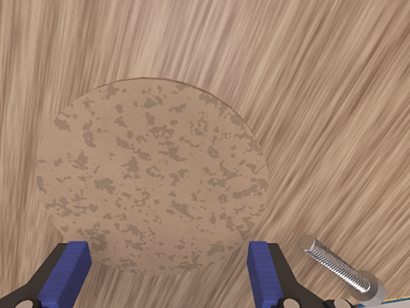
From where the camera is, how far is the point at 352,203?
0.124 m

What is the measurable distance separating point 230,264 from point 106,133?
8.8cm

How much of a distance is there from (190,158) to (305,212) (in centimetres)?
6.0

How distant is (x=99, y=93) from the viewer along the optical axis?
0.096 metres

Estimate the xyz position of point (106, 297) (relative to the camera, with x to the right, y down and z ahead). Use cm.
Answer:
(-5.2, 7.6, 14.7)

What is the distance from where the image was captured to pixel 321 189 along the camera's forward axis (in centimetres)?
12.0

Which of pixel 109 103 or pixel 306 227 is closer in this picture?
pixel 109 103

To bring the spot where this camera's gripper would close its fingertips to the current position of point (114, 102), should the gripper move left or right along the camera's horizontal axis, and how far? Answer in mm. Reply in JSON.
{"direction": "left", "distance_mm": 18}

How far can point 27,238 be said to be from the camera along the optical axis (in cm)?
12.8

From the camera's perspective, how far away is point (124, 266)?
13.1cm

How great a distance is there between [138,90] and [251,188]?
0.059 m

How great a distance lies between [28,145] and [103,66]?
0.147ft

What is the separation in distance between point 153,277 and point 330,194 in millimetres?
95

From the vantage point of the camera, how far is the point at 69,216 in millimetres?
118

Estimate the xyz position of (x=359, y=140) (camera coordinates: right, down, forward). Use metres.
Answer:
(0.062, -0.005, 0.111)

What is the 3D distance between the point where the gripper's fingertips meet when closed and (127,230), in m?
0.025

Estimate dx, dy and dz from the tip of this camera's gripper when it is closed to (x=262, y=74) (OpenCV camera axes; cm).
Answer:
(3.5, -6.7, -1.0)

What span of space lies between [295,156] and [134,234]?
0.254 feet

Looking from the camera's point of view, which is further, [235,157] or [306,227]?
[306,227]

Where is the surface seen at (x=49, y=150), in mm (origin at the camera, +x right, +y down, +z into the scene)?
(-59, -1, 104)

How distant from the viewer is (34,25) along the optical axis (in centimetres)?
8.9

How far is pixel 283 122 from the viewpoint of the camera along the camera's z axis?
106 millimetres

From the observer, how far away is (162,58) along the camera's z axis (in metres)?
0.095

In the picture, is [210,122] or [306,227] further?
[306,227]
